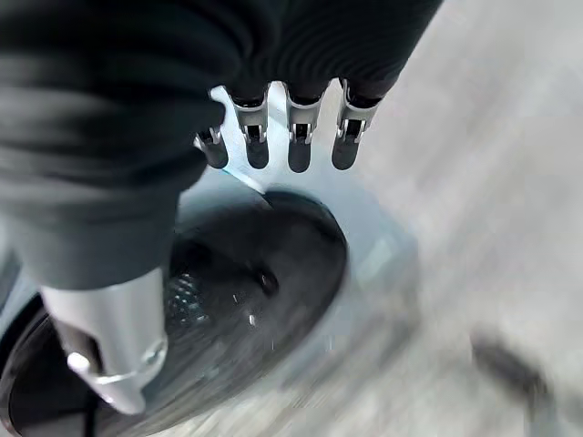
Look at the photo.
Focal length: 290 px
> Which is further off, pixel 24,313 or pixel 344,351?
pixel 344,351
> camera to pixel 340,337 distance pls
The camera is 67.0cm from pixel 340,337.
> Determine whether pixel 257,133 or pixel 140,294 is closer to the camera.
Pretty sure it's pixel 140,294.
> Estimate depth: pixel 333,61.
7.3cm, roughly.
